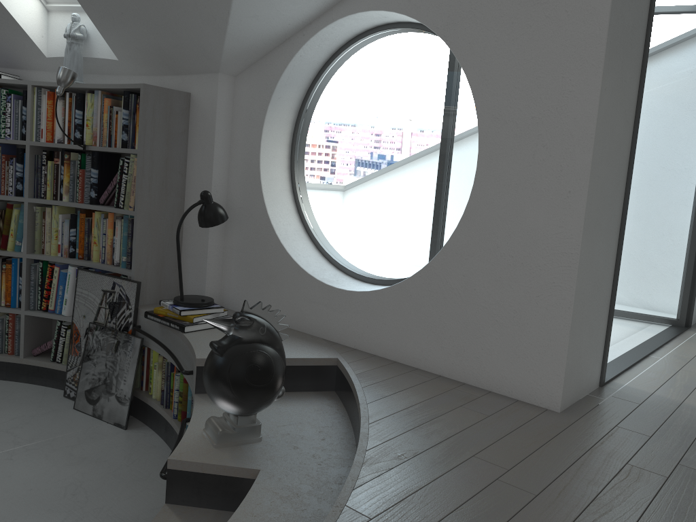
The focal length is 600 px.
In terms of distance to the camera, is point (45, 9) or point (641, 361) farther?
point (45, 9)

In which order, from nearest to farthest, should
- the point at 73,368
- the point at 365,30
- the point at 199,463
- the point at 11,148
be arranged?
the point at 199,463 < the point at 365,30 < the point at 73,368 < the point at 11,148

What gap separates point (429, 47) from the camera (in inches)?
1290

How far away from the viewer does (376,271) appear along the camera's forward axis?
890 inches

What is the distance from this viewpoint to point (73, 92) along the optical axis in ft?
13.9

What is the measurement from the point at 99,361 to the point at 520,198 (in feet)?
8.93

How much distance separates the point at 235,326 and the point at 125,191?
1.86 metres

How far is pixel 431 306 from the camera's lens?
2.92 metres

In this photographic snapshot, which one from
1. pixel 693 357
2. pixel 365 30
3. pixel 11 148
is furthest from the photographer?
pixel 11 148

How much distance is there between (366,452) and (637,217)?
83.7ft

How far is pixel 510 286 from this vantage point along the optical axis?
2.65m

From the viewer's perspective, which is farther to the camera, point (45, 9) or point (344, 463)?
point (45, 9)

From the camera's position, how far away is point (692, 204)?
2381 centimetres

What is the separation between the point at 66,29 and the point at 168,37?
3.01 feet

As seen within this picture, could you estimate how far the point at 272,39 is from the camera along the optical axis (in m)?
3.45

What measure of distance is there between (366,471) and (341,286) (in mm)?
1540

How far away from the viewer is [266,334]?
2385 mm

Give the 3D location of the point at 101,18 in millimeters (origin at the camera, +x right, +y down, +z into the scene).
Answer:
(-1502, -1371, 3673)

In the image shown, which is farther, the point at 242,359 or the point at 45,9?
the point at 45,9

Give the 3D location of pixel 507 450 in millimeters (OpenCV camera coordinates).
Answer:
(560, 728, 2116)

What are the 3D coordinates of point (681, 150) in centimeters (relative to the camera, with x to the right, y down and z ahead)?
(1320, -366, 2386)

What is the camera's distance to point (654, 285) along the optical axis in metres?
24.3

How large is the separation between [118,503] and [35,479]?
0.49m
